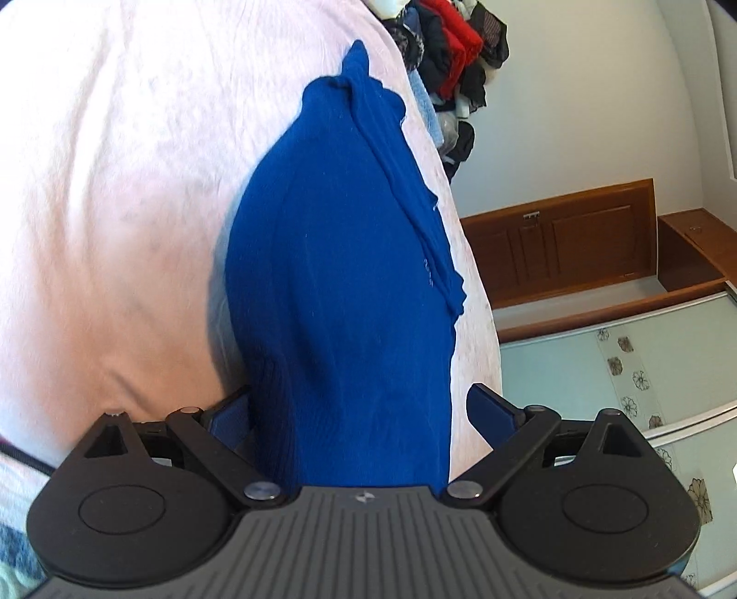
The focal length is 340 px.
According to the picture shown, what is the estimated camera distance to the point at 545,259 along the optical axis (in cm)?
253.1

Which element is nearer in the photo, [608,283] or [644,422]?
[644,422]

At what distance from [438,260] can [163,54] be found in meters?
0.46

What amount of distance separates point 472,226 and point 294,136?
2.54 metres

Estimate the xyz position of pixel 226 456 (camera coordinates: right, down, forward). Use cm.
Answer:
(-3.2, 3.5, 7.0)

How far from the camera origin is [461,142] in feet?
6.71

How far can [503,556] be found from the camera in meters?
0.04

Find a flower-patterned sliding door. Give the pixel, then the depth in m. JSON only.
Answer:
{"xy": [622, 369], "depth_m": 1.282}

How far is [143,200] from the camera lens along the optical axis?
0.11 meters

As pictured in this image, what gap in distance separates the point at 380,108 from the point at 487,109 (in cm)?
214.4

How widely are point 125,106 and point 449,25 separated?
74.31 inches

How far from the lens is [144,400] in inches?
3.88

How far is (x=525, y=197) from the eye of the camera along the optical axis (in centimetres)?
233.5

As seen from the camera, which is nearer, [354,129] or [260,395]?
[260,395]

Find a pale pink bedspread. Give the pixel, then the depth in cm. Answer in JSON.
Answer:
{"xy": [115, 208], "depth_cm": 9.7}

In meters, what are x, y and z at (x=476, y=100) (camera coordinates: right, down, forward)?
(0.671, -1.219, 1.710)

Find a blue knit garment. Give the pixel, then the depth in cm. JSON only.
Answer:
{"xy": [341, 277], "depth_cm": 24.6}

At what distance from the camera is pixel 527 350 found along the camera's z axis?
5.547ft

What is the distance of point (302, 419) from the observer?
17.0 centimetres

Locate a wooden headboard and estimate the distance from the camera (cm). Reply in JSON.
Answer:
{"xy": [562, 240], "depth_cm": 240.2}

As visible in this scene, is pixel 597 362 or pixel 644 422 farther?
pixel 597 362
